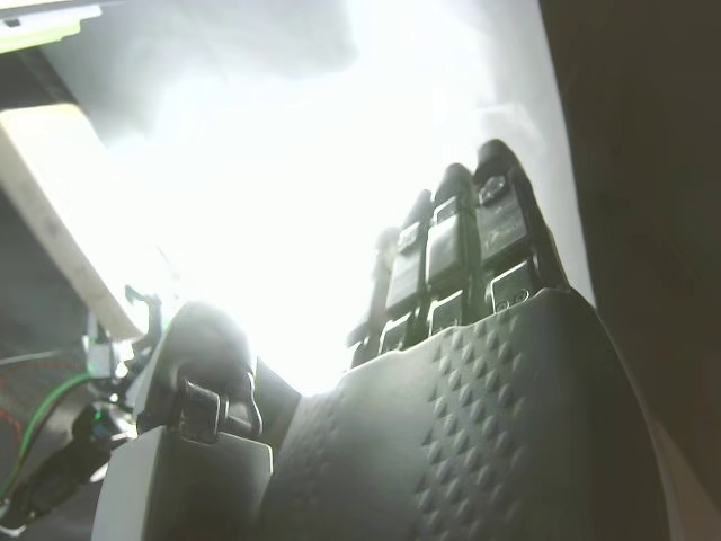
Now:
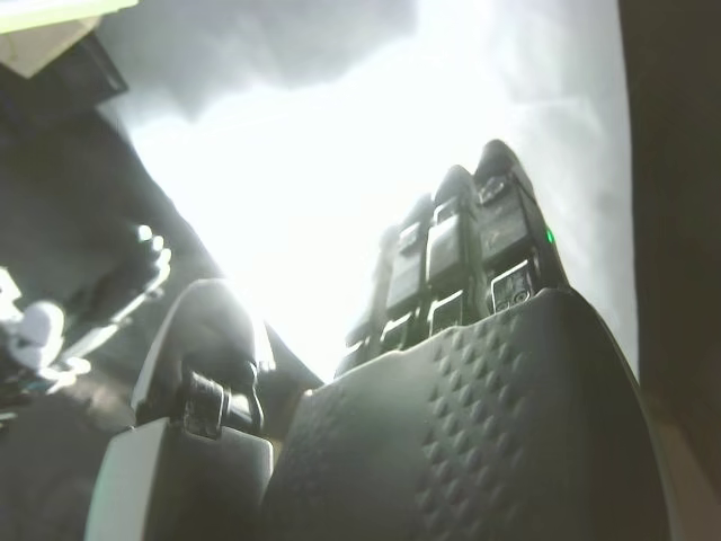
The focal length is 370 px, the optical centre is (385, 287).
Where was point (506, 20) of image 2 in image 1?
[438, 31]
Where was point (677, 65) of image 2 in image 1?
[603, 68]
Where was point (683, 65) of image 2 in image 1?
[608, 67]
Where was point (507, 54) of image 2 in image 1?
[443, 64]
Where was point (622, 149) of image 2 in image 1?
[560, 152]
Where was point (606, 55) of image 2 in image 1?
[535, 61]
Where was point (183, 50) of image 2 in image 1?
[135, 71]
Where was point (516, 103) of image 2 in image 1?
[456, 111]
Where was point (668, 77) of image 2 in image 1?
[596, 79]
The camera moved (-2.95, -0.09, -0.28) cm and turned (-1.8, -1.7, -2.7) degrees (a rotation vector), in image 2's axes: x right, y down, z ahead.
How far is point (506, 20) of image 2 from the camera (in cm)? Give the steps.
Match in image 1: (438, 31)
Lens distortion: small
Corrected for the turn = (438, 31) rotated by (1.8, 1.7, 2.7) degrees = (463, 15)
Parallax in x = 463 − 506 = -43 px
Pixels from centre = 463 − 385 = 78 px
Depth = (focal length × move right − pixels from centre × move ahead) / parallax = (370 × (-2.95) − 78 × (-0.28)) / (-43) = (-1091.5 − (-21.84)) / (-43) = -1069.66 / (-43) = 24.9 cm
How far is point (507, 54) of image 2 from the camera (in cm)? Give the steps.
Match in image 1: (443, 64)
Lens distortion: small
Corrected for the turn = (443, 64) rotated by (1.8, 1.7, 2.7) degrees = (467, 50)
Parallax in x = 467 − 507 = -40 px
Pixels from centre = 467 − 385 = 82 px
Depth = (focal length × move right − pixels from centre × move ahead) / parallax = (370 × (-2.95) − 82 × (-0.28)) / (-40) = (-1091.5 − (-22.96)) / (-40) = -1068.54 / (-40) = 26.7 cm
